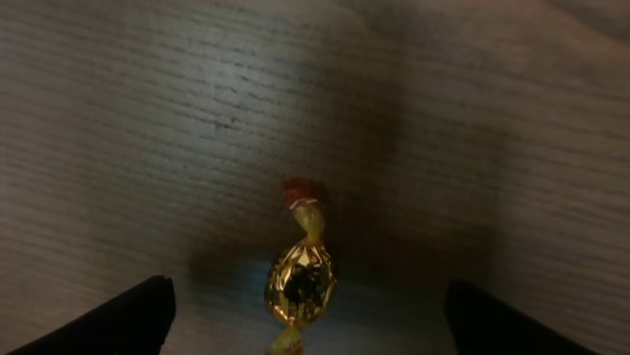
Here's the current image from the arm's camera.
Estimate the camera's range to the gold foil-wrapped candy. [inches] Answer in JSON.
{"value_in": 3.7}
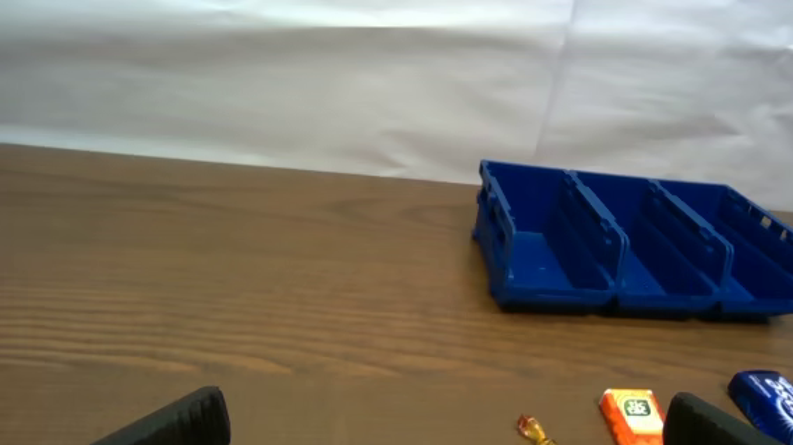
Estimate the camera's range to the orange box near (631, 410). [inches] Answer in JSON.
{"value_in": 12.0}
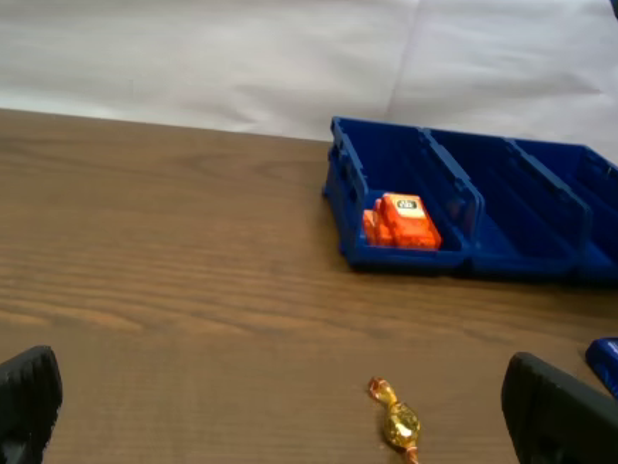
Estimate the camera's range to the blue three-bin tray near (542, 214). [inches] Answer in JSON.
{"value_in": 16.8}
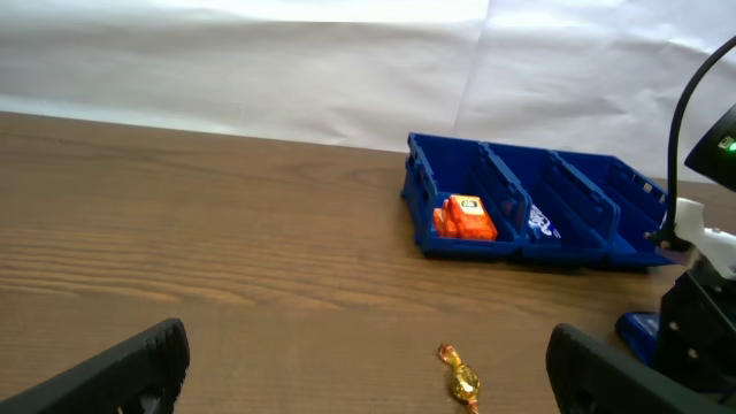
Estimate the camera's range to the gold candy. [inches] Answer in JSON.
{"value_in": 10.6}
